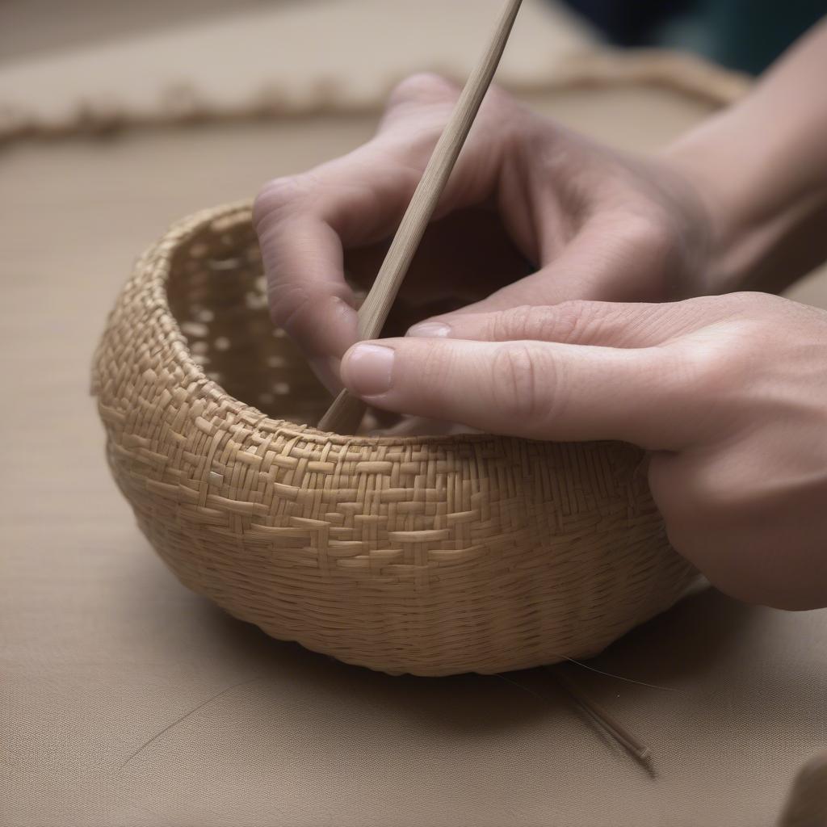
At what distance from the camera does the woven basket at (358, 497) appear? 34.7cm
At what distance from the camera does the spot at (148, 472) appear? 37.0cm
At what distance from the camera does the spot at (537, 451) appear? 35.4cm
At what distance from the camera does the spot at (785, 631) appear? 39.7cm
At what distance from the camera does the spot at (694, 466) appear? 34.0cm
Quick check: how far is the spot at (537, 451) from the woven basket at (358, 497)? 3.9cm
